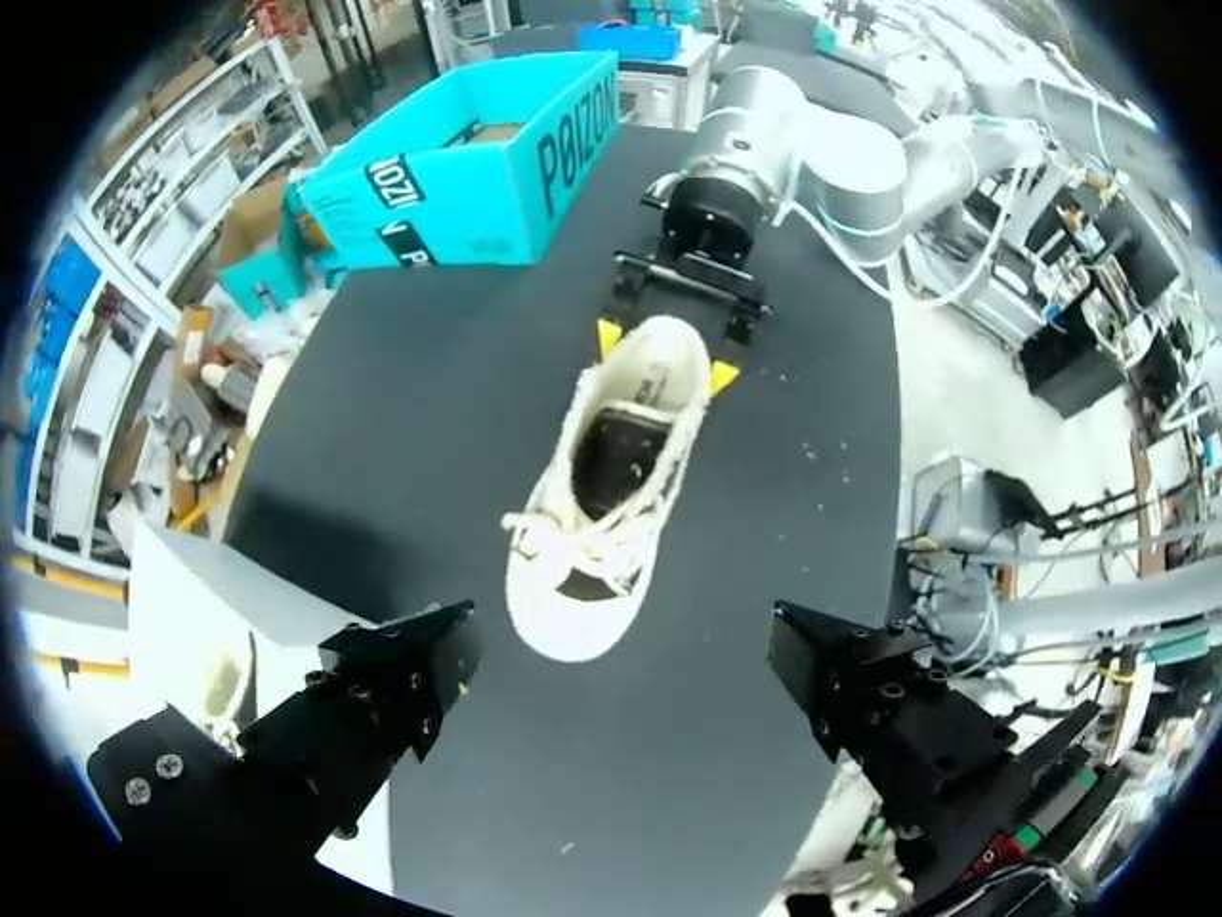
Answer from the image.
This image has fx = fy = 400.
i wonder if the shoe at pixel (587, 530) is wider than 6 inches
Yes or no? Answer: no
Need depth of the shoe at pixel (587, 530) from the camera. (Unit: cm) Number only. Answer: 22.0
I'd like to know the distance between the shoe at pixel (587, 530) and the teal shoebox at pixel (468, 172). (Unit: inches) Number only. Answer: 12.6
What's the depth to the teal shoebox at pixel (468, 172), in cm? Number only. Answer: 26.5
